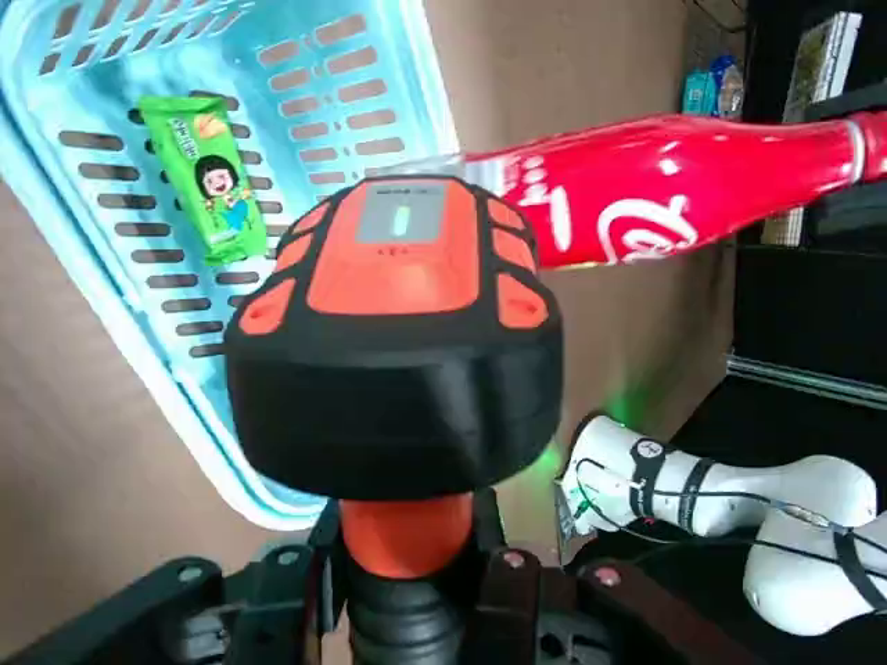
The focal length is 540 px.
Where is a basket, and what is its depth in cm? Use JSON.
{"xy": [330, 86], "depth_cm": 38.5}
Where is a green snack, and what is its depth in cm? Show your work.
Location: (191, 139)
Opposite edges: (179, 97), (232, 260)
Apparent size = sqrt((232 - 179)^2 + (260 - 97)^2) = 171 px
Actual size: about 11.9 cm
Distance = focal length * actual size / apparent size = 540 * 11.9 / 171 = 37.6 cm
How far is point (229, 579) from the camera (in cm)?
10.8
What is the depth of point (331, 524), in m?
0.12
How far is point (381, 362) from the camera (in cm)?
8.1
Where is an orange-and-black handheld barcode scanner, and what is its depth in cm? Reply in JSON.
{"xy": [395, 353], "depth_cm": 8.2}
